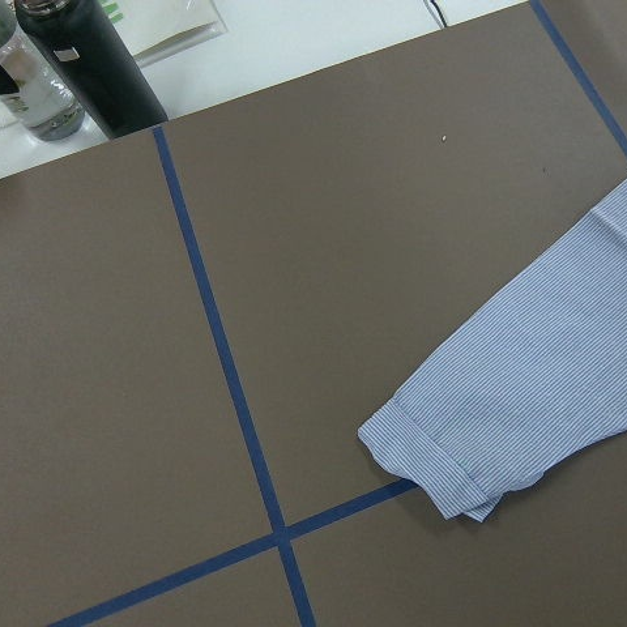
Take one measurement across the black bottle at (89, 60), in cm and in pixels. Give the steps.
Real size: about 6.7 cm
Endpoints: (64, 81), (119, 37)
Size in the image = sqrt((119 - 64)^2 + (81 - 37)^2) = 70 px
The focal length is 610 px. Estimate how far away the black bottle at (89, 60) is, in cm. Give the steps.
Distance from the camera = focal length * real size / size in the image = 610 * 6.7 / 70 = 58.4 cm
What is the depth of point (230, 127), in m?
0.583
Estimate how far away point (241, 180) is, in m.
0.562
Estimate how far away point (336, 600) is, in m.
0.438
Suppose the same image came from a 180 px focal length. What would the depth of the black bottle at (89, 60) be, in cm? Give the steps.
Distance from the camera = focal length * real size / size in the image = 180 * 6.7 / 70 = 17.2 cm
